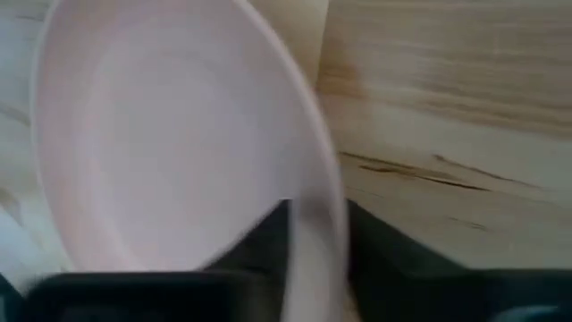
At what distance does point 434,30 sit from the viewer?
85 mm

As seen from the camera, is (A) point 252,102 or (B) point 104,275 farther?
(A) point 252,102

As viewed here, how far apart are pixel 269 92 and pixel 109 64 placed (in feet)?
0.33

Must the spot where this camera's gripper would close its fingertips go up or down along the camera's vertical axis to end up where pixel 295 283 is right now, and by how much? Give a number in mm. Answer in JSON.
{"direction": "down", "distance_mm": 35}

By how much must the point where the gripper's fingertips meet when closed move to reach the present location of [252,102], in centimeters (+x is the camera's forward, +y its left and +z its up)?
(1.1, 2.6, 4.3)

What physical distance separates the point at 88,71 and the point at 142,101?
0.04 m

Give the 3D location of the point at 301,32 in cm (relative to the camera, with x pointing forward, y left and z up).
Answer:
(10.5, -0.4, 4.7)

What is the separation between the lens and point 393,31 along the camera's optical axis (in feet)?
0.30

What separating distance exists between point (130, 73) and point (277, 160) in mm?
97

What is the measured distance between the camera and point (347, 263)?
0.09 m

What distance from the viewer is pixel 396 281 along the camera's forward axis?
6.2 cm

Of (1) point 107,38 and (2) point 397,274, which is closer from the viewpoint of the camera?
(2) point 397,274

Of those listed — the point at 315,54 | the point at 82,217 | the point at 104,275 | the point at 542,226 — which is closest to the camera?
the point at 104,275

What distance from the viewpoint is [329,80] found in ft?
0.34

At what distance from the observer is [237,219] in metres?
0.14

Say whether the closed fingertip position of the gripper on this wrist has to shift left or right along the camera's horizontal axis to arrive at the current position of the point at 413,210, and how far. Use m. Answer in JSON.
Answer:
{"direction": "right", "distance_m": 0.032}

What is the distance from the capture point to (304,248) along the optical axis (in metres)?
0.12

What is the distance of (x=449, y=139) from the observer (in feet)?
0.29

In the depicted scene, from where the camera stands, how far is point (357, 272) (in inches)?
3.43

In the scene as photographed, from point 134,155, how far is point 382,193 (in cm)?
13.8

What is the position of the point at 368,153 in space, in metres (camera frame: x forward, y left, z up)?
(0.103, -0.028, 0.003)

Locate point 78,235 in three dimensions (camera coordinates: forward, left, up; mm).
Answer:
(178, 132, -45)

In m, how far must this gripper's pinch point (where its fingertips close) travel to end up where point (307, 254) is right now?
0.02

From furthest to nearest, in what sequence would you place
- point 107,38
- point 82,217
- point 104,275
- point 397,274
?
1. point 82,217
2. point 107,38
3. point 397,274
4. point 104,275

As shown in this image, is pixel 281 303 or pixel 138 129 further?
pixel 138 129

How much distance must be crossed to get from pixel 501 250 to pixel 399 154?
0.04 meters

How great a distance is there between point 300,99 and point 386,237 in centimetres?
5.7
